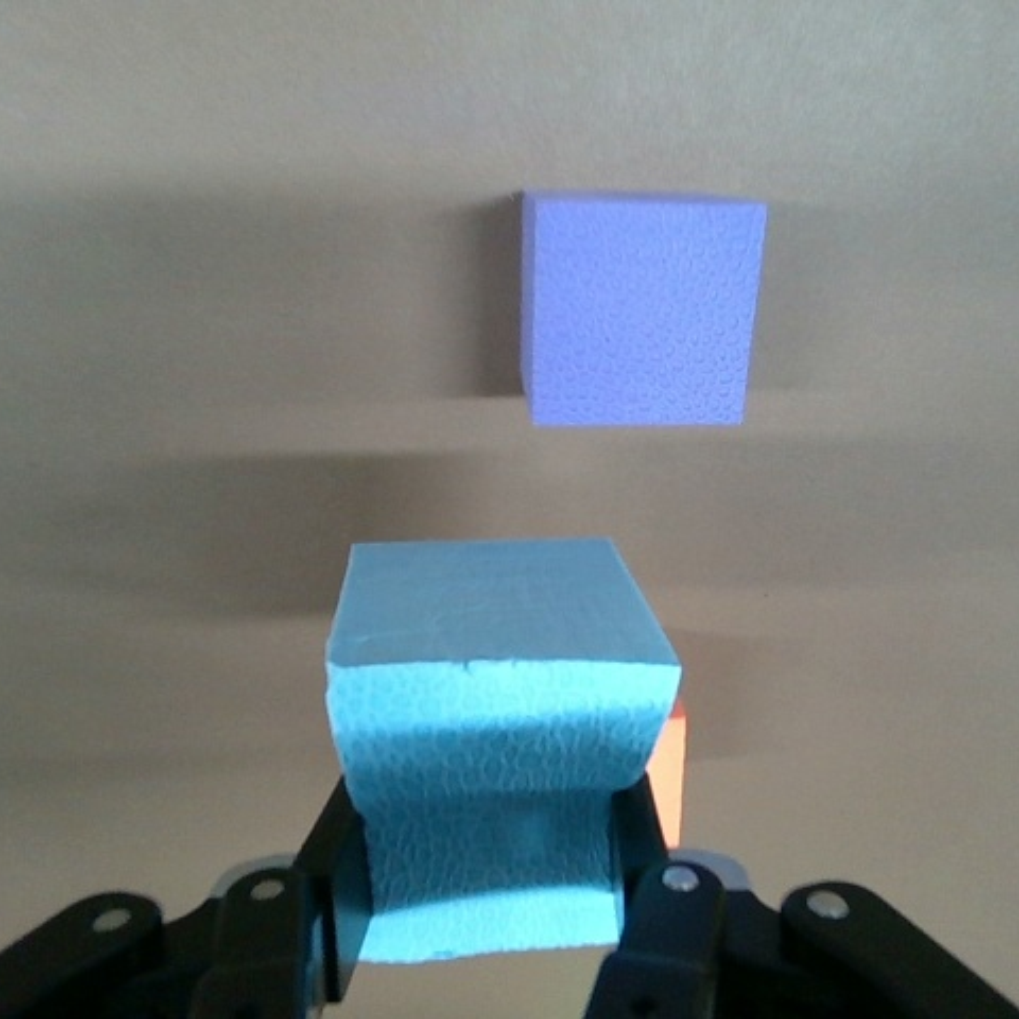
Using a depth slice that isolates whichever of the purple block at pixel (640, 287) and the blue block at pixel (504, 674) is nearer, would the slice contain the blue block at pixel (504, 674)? yes
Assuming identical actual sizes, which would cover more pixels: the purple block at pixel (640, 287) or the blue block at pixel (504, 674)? the blue block
